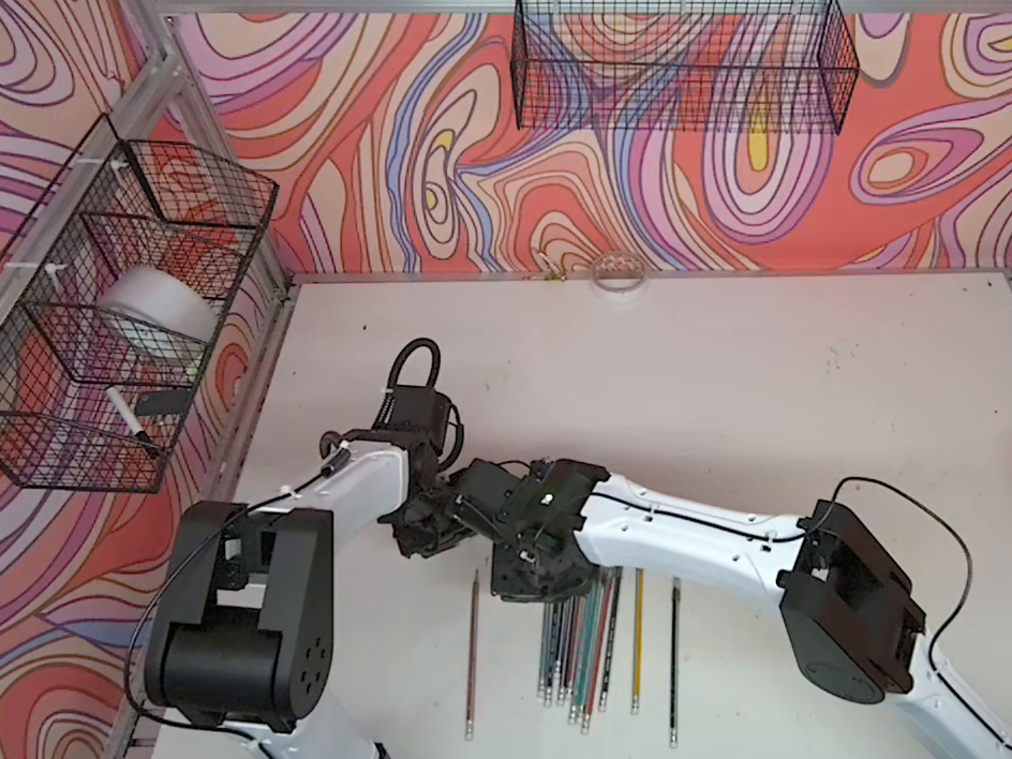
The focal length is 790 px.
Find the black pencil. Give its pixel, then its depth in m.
(675, 600), 0.896 m
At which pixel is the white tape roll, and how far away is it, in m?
(158, 296), 0.759 m
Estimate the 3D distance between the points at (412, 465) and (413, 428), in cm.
8.8
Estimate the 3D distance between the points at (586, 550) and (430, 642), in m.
0.36
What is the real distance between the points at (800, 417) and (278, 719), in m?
0.76
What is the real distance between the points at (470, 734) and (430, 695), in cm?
6.5
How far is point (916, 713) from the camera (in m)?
0.58
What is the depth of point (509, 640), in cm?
87.4
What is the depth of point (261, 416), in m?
1.07
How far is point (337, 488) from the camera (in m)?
0.58
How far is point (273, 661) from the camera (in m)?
0.47
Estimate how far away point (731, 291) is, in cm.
122.1
